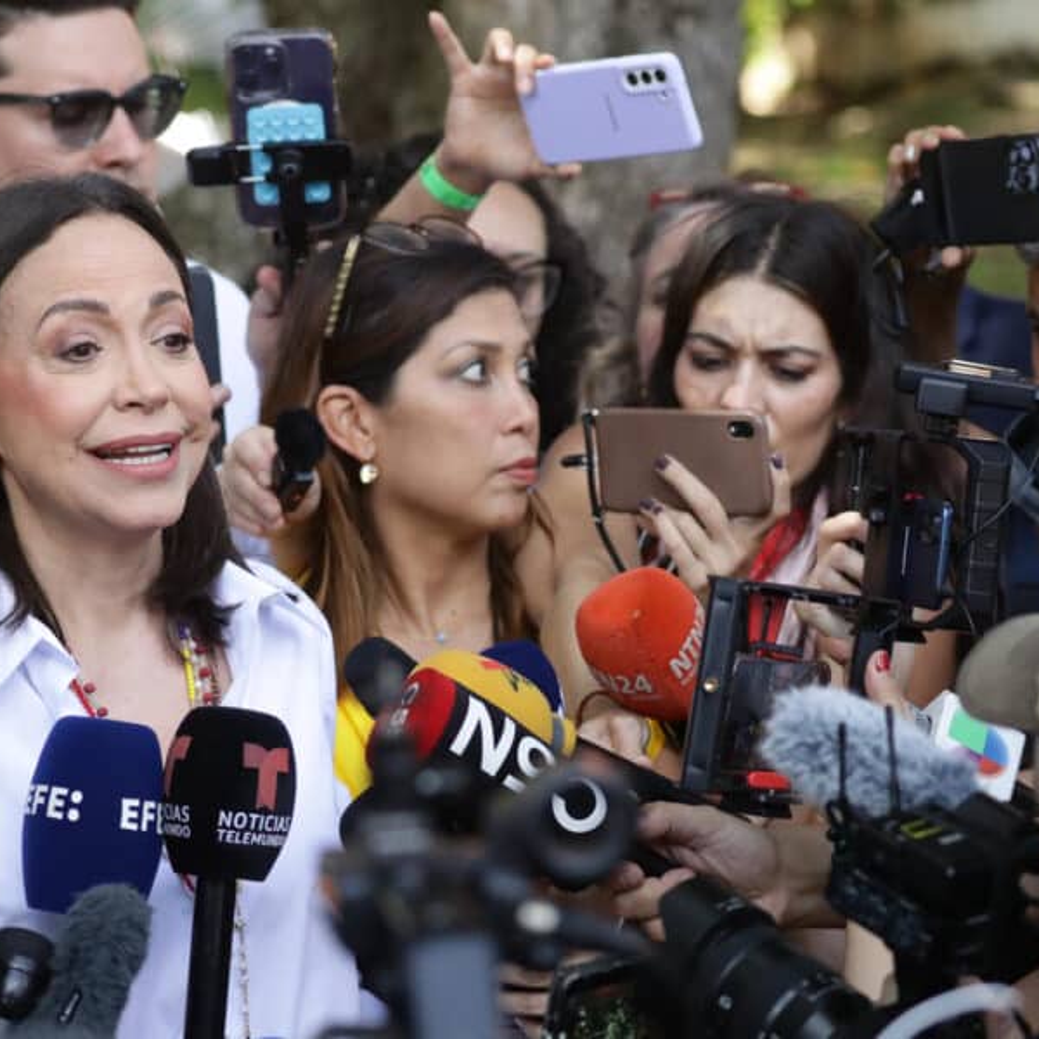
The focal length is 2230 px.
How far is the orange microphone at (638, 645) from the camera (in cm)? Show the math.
Edge pixels: (642, 566), (643, 717)
Actual size across the view ≈ 25.1 cm
Size in pixels = √((643 − 642)² + (717 − 566)²) = 151 px
Distance from the camera = focal length × actual size ÷ size in pixels = 2230 × 25.1 ÷ 151 = 370.7 cm
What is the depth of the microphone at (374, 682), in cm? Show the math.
Edge pixels: (351, 649), (398, 704)
Actual size across the view ≈ 11.5 cm
Size in pixels = √((398 − 351)² + (704 − 649)²) = 72 px
Distance from the camera = focal length × actual size ÷ size in pixels = 2230 × 11.5 ÷ 72 = 356.2 cm
